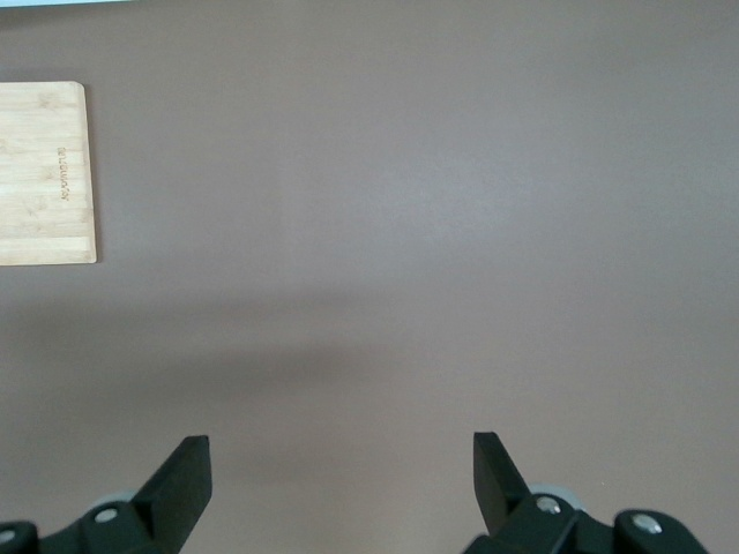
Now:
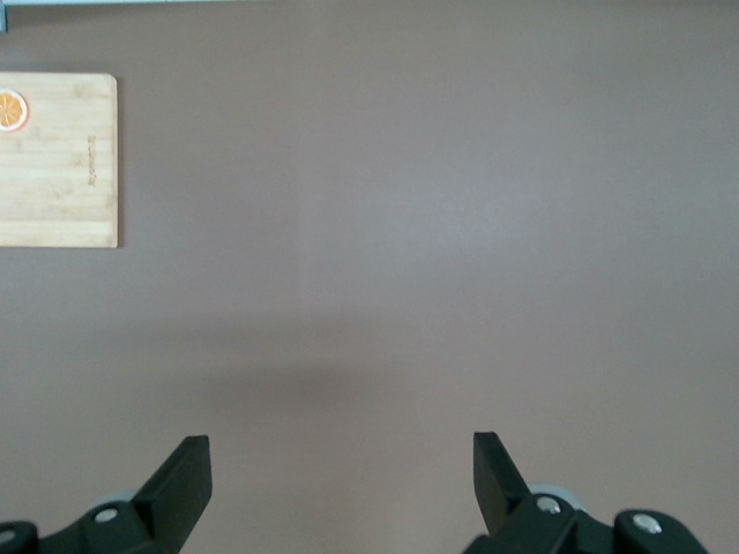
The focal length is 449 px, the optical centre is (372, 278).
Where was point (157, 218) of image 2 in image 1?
[136, 231]
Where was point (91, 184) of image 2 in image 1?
[65, 198]
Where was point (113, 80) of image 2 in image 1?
[81, 87]
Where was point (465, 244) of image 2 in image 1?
[455, 244]
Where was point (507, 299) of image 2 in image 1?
[500, 298]
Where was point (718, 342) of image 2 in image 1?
[715, 332]
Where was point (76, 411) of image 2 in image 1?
[66, 430]
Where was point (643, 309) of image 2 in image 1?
[638, 303]
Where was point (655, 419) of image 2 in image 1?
[652, 412]
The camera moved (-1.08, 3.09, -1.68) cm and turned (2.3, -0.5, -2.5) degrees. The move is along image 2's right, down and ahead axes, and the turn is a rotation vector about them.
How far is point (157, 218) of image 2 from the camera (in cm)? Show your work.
In image 1: (136, 231)
Lens distortion: small
Corrected for the turn = (136, 231) rotated by (-2.3, 0.5, 2.5) degrees = (144, 239)
Shift in y = 239 − 218 = 21 px
Pixels from centre = 239 − 278 = -39 px
Depth = (focal length × move down − pixels from centre × move ahead) / shift = (449 × 3.09 − (-39) × (-1.68)) / 21 = (1387.41 − 65.52) / 21 = 1321.89 / 21 = 62.9 cm
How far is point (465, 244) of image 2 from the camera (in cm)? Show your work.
In image 1: (455, 244)
Lens distortion: small
Corrected for the turn = (455, 244) rotated by (-2.3, 0.5, 2.5) degrees = (460, 266)
Shift in y = 266 − 244 = 22 px
Pixels from centre = 266 − 278 = -12 px
Depth = (focal length × move down − pixels from centre × move ahead) / shift = (449 × 3.09 − (-12) × (-1.68)) / 22 = (1387.41 − 20.16) / 22 = 1367.25 / 22 = 62.1 cm
